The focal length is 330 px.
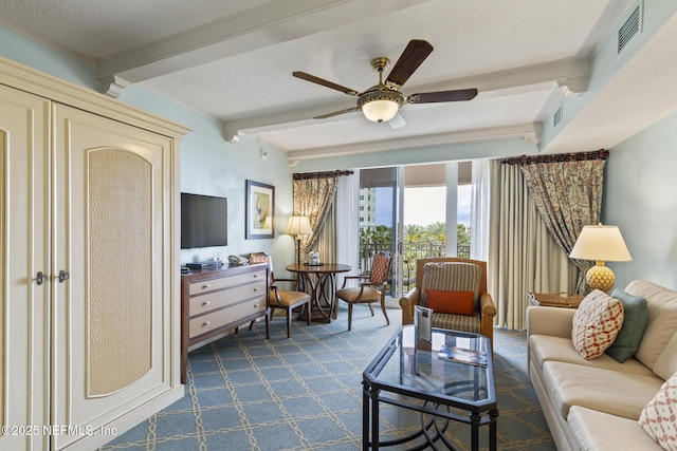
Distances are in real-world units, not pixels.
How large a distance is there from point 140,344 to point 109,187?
102 cm

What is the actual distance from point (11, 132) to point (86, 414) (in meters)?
1.52

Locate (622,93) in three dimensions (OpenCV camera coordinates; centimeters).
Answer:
(180, -84, 206)

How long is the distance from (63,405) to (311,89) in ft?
8.95

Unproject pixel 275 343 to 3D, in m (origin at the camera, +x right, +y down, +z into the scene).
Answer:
(-0.69, 1.29, 3.55)

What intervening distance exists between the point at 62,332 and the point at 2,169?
85 cm

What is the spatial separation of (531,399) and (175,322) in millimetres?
2701

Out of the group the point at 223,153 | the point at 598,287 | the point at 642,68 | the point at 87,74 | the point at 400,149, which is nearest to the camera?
the point at 642,68

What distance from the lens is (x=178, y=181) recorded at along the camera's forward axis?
94.2 inches

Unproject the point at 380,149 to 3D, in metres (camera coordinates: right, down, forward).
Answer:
(0.59, -1.07, 4.59)

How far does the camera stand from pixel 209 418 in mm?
2166

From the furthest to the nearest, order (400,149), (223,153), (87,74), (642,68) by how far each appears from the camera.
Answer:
(400,149), (223,153), (87,74), (642,68)

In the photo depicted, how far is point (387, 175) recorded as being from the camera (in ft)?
16.7

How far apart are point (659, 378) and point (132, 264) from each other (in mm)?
3137

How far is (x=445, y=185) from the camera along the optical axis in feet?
15.4

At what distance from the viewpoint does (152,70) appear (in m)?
2.31

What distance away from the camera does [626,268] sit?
310 centimetres

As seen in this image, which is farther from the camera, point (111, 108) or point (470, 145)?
point (470, 145)

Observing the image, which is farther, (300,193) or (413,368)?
(300,193)

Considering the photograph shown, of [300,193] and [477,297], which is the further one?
[300,193]

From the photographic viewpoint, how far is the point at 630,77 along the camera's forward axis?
1841 millimetres

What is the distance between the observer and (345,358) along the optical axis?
126 inches

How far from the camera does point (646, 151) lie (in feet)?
8.93
